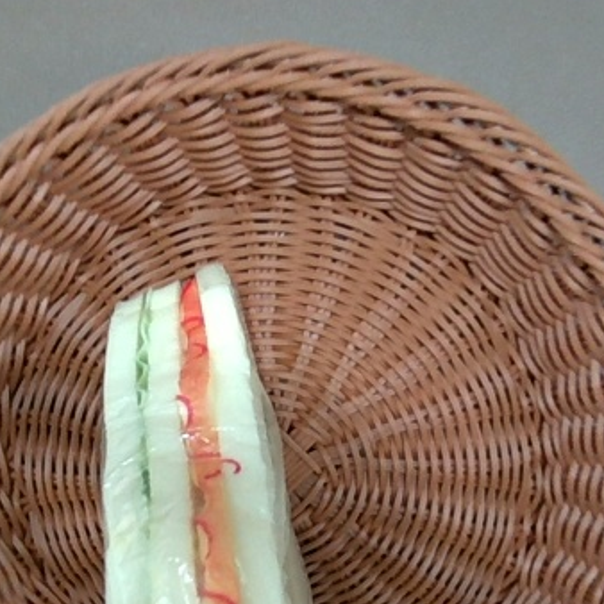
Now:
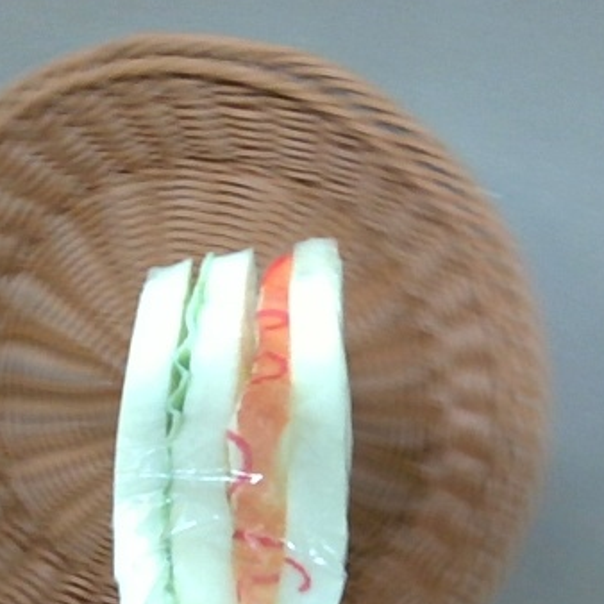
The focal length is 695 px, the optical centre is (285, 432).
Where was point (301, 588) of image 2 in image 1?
moved
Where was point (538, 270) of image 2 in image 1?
out of view
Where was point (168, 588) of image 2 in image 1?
moved
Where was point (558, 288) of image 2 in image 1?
out of view
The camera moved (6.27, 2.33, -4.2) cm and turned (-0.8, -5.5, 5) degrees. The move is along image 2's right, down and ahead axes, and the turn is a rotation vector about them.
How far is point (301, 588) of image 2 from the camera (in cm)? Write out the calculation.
In image 1: it moved, so can't triangulate
Depth: about 12.7 cm
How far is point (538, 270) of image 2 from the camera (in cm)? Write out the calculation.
In image 1: out of view, so can't triangulate
Depth: about 31.2 cm
